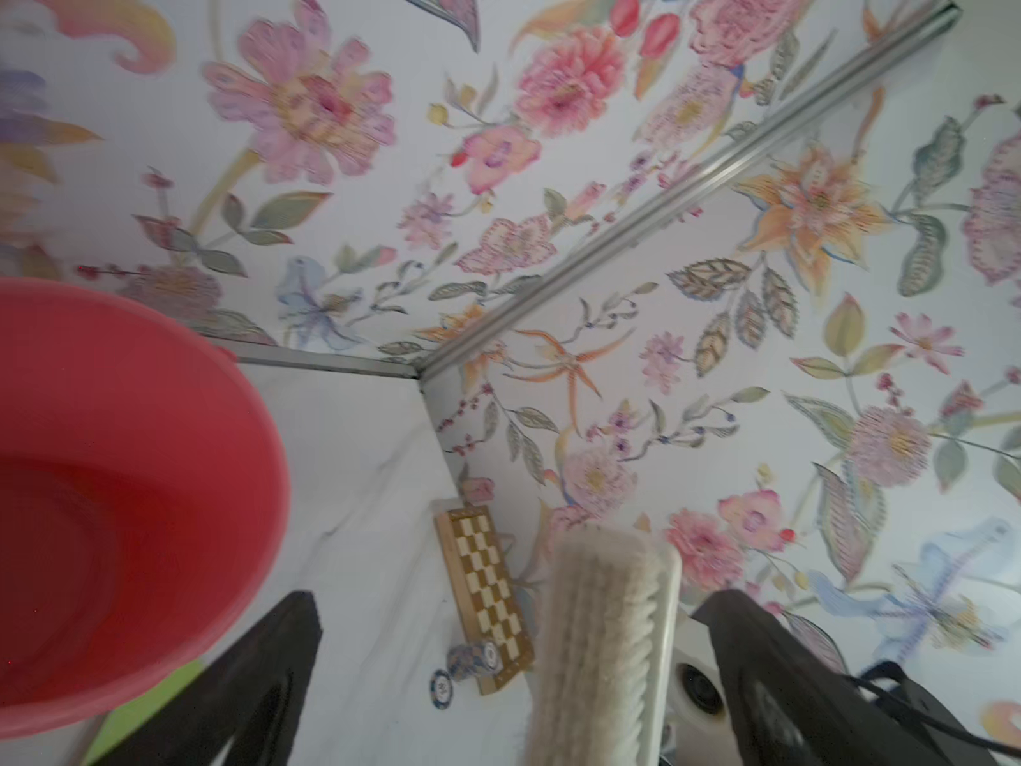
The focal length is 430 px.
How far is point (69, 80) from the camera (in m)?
0.277
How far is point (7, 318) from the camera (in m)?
0.233
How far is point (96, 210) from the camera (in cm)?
35.6
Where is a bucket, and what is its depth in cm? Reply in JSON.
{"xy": [99, 482], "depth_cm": 33.3}
